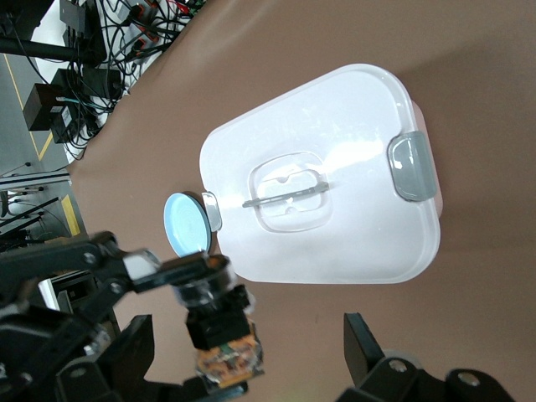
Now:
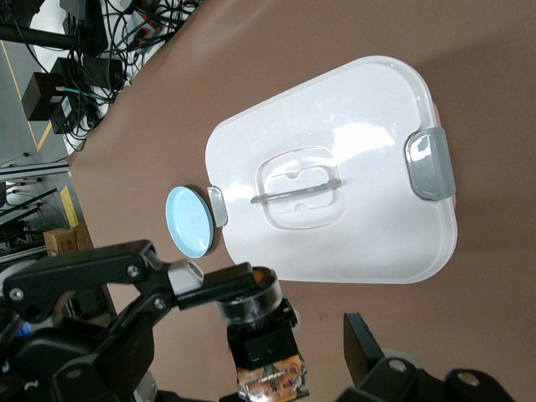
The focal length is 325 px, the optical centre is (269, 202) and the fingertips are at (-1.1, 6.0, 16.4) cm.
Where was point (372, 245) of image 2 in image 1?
[359, 246]
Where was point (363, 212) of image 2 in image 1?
[350, 214]
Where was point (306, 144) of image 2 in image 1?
[294, 149]
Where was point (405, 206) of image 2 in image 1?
[390, 207]
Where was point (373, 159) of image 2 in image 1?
[359, 163]
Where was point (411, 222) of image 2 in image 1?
[395, 223]
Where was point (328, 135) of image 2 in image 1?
[315, 140]
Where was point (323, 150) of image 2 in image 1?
[311, 155]
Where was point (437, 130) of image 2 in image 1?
[417, 134]
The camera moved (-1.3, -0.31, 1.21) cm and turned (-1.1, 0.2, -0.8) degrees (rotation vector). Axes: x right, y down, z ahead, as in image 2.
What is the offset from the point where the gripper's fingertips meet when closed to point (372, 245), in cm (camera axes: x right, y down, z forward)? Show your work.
Match in image 1: (359, 246)
Lens distortion: small
Corrected for the turn = (359, 246) rotated by (1.1, -0.2, 0.8) degrees = (357, 241)
Parallax in x = 357 - 372 = -15 px
Pixels from centre = 357 - 269 = 88 px
Depth = (focal length * move right - pixels from centre * move ahead) / parallax = (325 * (-1.3) - 88 * 1.21) / (-15) = (-422.5 - 106.48) / (-15) = -528.98 / (-15) = 35.3 cm
Right of the camera = (x - centre x) * depth / focal length = (372 - 269) * 35.3 / 325 = 11.2 cm
Down from the camera = (y - centre y) * depth / focal length = (245 - 202) * 35.3 / 325 = 4.7 cm
Offset = (right, down, depth) - fingertips = (11.2, 4.7, 35.3) - (-1.1, 6.0, 16.4) = (12.3, -1.3, 18.9) cm
Would the fingertips close on that exact spot? no
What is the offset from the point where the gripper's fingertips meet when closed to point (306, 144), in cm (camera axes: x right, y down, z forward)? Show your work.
Match in image 1: (294, 149)
Lens distortion: small
Corrected for the turn = (294, 149) rotated by (1.1, -0.2, 0.8) degrees = (294, 143)
Parallax in x = 294 - 306 = -12 px
Pixels from centre = 294 - 269 = 25 px
Depth = (focal length * move right - pixels from centre * move ahead) / parallax = (325 * (-1.3) - 25 * 1.21) / (-12) = (-422.5 - 30.25) / (-12) = -452.75 / (-12) = 37.7 cm
Right of the camera = (x - centre x) * depth / focal length = (306 - 269) * 37.7 / 325 = 4.3 cm
Down from the camera = (y - centre y) * depth / focal length = (144 - 202) * 37.7 / 325 = -6.7 cm
Offset = (right, down, depth) - fingertips = (4.3, -6.7, 37.7) - (-1.1, 6.0, 16.4) = (5.4, -12.7, 21.3) cm
Would the fingertips close on that exact spot? no
